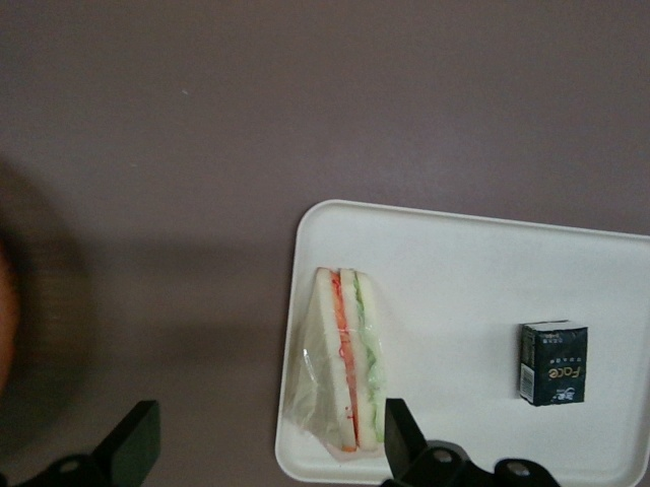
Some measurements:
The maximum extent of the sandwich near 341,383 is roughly 15.0 cm.
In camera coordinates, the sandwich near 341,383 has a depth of 29.1 cm.
